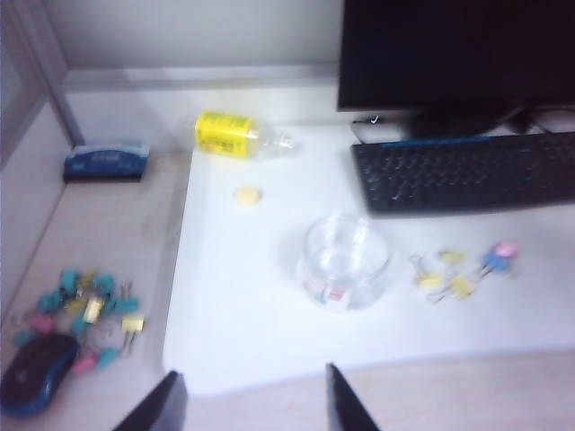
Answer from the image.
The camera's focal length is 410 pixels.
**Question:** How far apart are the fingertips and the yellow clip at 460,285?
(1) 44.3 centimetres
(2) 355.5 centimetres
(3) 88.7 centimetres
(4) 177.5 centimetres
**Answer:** (1)

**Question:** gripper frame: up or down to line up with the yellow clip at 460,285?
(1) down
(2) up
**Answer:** (1)

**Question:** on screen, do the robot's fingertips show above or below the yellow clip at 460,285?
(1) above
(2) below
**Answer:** (2)

